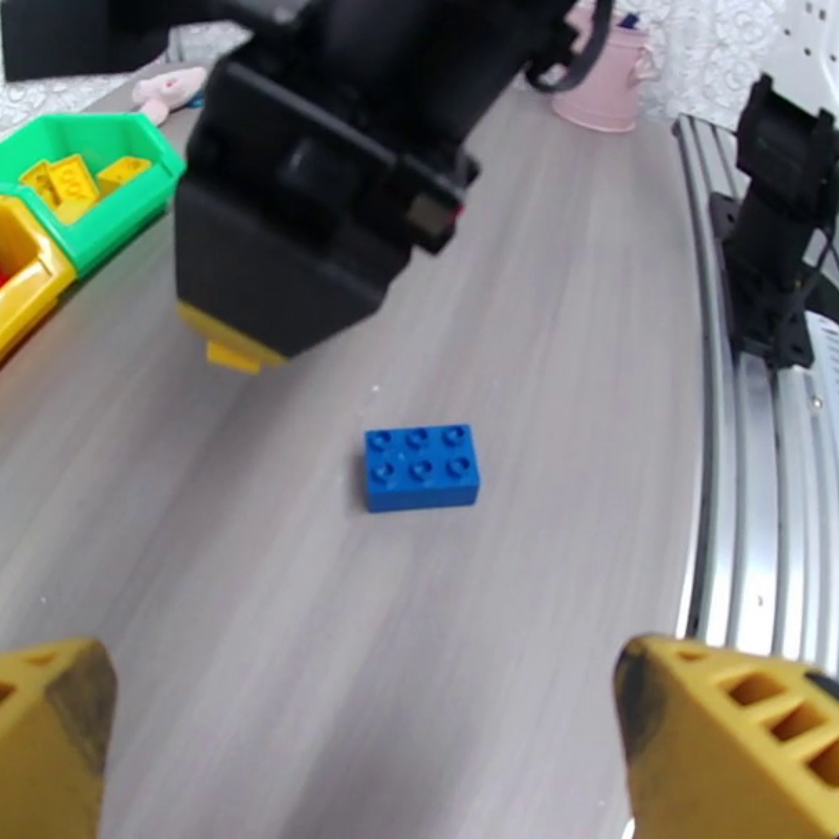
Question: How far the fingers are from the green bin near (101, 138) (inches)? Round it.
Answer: about 18 inches

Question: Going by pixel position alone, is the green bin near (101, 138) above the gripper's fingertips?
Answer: yes

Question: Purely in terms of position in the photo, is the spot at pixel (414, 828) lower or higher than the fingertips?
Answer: lower

